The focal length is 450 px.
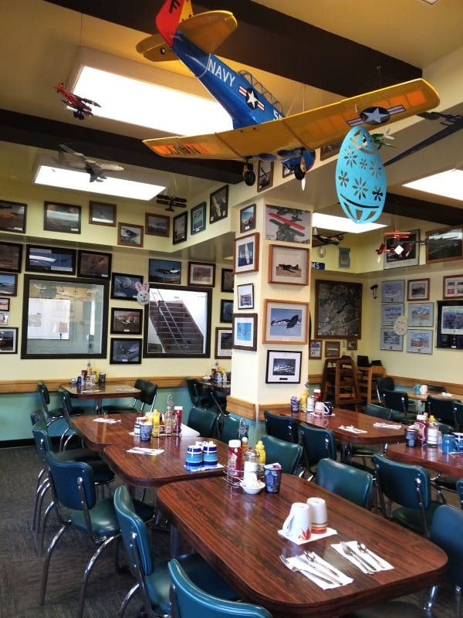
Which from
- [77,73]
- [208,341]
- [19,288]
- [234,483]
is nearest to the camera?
[234,483]

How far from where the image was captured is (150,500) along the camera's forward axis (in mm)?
4168

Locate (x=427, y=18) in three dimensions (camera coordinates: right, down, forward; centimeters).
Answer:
(110, -163, 253)

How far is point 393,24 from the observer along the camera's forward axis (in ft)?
8.48

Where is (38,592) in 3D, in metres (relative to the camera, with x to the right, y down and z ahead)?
(-1.14, 1.67, 2.66)

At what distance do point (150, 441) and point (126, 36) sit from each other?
8.78 feet

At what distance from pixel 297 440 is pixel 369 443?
0.68 metres

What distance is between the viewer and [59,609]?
2.51 metres

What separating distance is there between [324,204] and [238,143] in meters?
2.32

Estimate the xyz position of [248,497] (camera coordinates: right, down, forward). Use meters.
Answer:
(0.08, 0.92, 2.19)

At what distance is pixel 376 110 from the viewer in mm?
2123

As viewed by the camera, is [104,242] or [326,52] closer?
[326,52]

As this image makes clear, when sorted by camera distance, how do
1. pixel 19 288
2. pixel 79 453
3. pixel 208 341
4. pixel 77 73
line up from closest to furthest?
pixel 77 73 → pixel 79 453 → pixel 19 288 → pixel 208 341

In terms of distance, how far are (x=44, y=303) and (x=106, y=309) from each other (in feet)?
2.70

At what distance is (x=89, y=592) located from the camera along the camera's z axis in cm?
268

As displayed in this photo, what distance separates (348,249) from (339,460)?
4418 mm

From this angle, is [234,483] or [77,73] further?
[77,73]

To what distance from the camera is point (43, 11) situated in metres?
2.62

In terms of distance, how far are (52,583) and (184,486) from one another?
1.26 m

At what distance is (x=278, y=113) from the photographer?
2695 mm

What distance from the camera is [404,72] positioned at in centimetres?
289

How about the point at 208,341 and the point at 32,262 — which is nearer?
the point at 32,262

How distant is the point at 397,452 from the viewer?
10.3 ft
